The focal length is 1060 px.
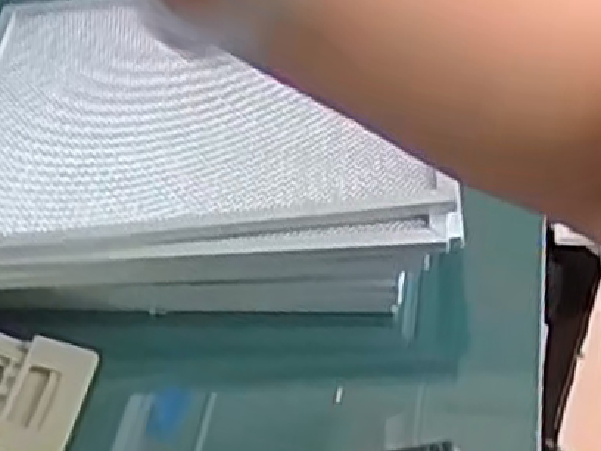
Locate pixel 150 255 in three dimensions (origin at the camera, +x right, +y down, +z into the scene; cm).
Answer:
(-8.9, 1.8, 64.8)

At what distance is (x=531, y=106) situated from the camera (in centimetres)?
32.3

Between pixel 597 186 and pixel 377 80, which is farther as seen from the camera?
pixel 597 186

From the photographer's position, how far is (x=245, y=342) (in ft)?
2.30

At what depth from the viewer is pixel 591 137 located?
332mm

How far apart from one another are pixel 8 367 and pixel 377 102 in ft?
1.35

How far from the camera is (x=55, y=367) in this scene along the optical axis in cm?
65.5

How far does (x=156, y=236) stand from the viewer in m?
0.65

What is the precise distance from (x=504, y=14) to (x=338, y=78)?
0.06 m

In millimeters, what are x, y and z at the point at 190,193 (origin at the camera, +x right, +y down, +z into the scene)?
(-75, -22, 748)

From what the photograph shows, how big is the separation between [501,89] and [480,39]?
0.02m

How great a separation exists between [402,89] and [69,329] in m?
0.46

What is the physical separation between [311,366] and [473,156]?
1.306 feet

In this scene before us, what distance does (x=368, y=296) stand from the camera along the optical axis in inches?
26.10

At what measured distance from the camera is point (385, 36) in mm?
292

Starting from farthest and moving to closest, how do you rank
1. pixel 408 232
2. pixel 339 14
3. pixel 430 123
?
1. pixel 408 232
2. pixel 430 123
3. pixel 339 14

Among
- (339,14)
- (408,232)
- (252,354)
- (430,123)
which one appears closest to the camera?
(339,14)

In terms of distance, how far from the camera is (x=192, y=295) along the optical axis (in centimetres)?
67.7

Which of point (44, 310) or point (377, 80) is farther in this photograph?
point (44, 310)

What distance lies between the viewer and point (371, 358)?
70.2cm

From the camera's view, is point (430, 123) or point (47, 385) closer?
point (430, 123)

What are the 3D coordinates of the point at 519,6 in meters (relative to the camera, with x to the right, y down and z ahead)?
(0.064, -0.065, 0.310)

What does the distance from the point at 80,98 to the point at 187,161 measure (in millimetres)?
89
